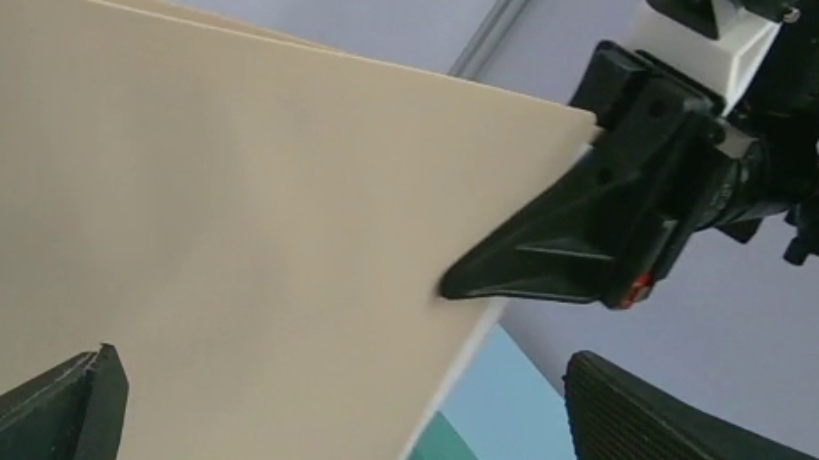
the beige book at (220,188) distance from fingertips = 9.3 cm
